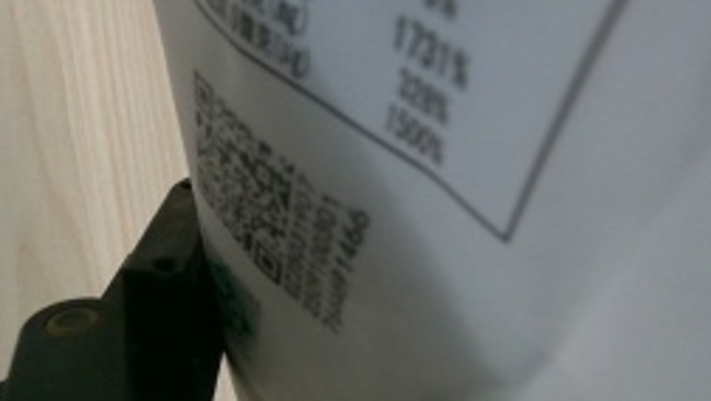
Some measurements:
What depth does the camera see point (156, 176) at (m)? Just the number. Answer: 0.246
Tell me which of point (66, 32) and point (165, 393) sits nearer to the lens. Answer: point (165, 393)
distance from camera to point (210, 362) (m)? Just the number. Answer: 0.088
If you stretched a string from point (156, 176) straight to point (66, 32), how long would it be (m)? Just the number. Answer: 0.070
How far is point (100, 314) from me, looking through this camera (m)? Just the number. Answer: 0.075
If you stretched a string from point (100, 314) straight to point (43, 399), how long would it be (m)? Just the number. Answer: 0.015
